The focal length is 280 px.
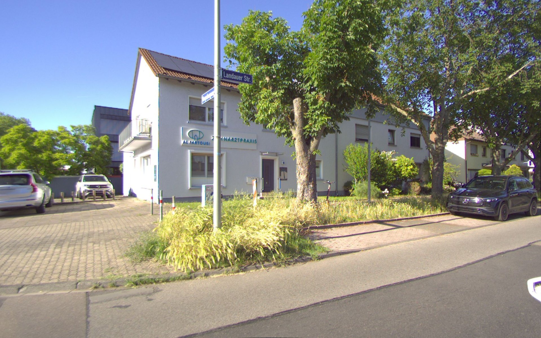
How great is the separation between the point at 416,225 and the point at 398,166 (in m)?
13.8

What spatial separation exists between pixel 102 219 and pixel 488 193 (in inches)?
534

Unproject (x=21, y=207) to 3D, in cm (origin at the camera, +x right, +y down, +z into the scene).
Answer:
(-1214, 171, 1342)

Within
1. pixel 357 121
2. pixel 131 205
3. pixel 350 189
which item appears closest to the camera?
pixel 131 205

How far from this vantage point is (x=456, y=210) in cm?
1195

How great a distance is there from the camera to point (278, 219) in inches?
252

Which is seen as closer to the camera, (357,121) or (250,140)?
(250,140)

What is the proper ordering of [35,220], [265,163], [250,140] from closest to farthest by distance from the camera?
[35,220] < [250,140] < [265,163]

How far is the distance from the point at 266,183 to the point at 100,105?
25.3 metres

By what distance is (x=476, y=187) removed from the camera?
10939 millimetres

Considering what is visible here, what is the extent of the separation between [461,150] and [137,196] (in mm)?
35523

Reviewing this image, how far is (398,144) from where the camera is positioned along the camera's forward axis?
25.8 m

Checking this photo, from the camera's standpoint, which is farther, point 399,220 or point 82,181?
point 82,181

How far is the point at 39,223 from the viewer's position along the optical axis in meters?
8.46

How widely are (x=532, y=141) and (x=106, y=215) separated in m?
28.5

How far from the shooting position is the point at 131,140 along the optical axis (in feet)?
48.5

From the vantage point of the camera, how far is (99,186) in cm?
1742

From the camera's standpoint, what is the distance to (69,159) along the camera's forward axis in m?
23.2

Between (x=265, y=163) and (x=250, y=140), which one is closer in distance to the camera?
(x=250, y=140)

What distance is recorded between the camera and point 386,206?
10.8 metres

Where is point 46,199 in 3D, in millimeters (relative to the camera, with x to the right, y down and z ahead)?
(-11384, 1397, 13947)

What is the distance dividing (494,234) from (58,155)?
2815 cm

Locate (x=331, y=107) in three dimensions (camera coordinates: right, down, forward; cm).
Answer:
(184, -191, 870)
